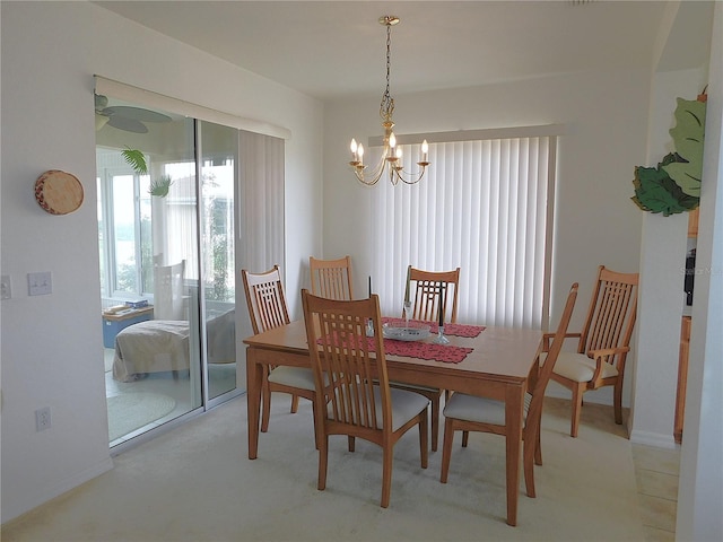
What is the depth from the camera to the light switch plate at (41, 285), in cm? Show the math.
Opposite edges: (27, 283), (52, 283)
Real span across the line of sight ≈ 12.5 cm
Apparent span = 52 − 27 = 25 px
Focal length ≈ 490 px
Distance = focal length × real span ÷ apparent span = 490 × 12.5 ÷ 25 = 245.0 cm
